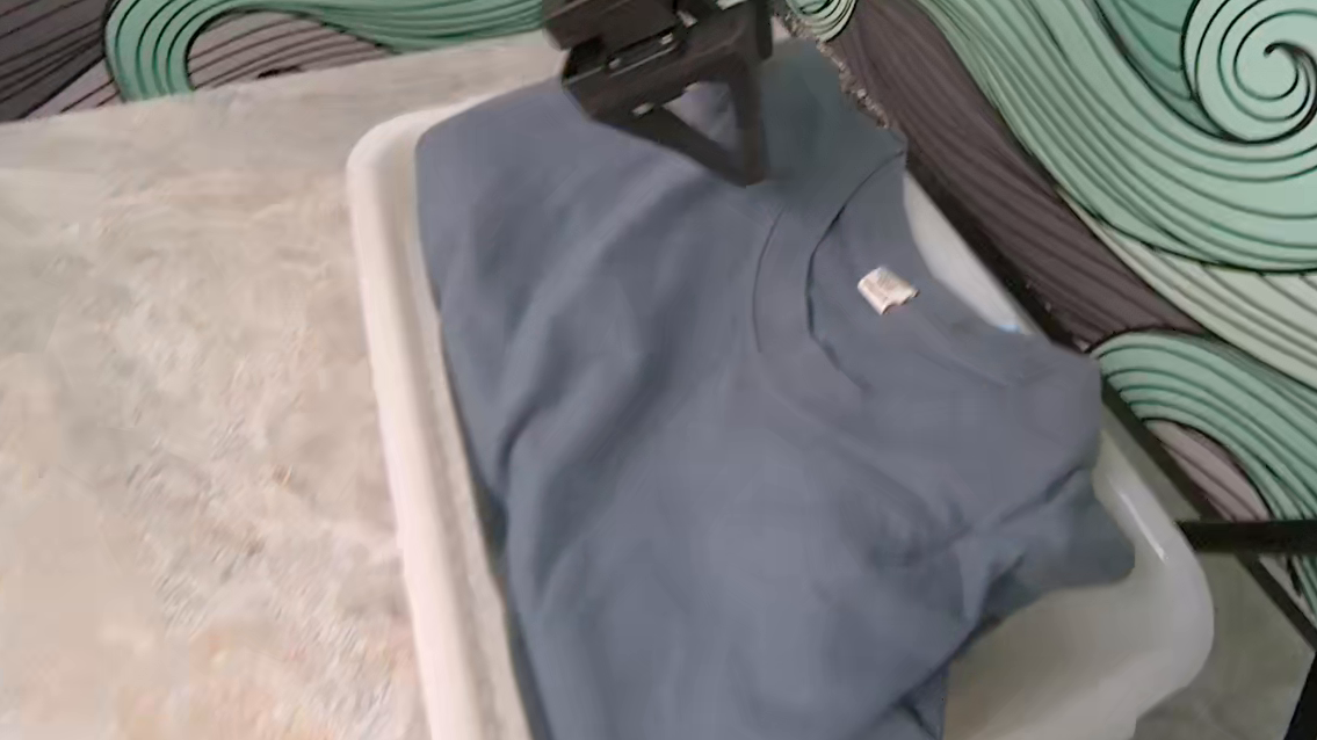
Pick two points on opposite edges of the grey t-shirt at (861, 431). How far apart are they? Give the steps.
Real span ~ 24.8 cm
Edge pixels: (490, 520), (1096, 376)
Apparent span = sqrt((1096 - 490)**2 + (520 - 376)**2) = 623 px
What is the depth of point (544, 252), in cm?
35.1
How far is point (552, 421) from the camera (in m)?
0.31
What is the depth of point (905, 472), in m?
0.29
